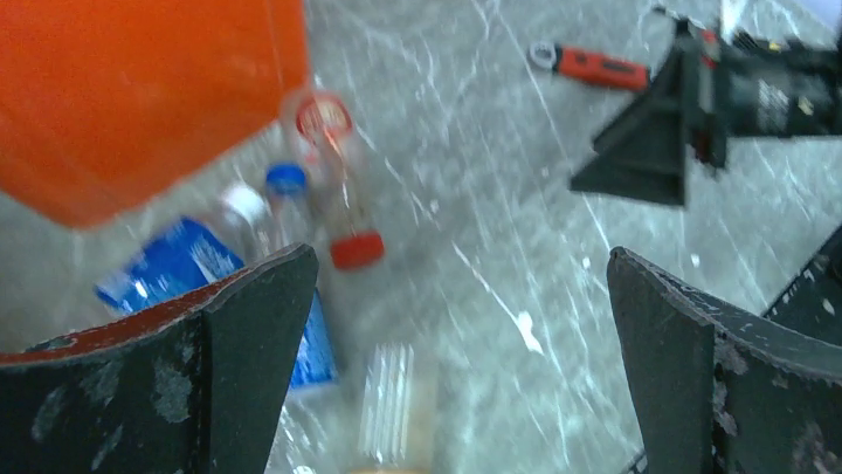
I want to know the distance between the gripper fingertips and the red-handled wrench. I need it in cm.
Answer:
About 43.8 centimetres
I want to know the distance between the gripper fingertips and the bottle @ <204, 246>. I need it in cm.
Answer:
About 26.6 centimetres
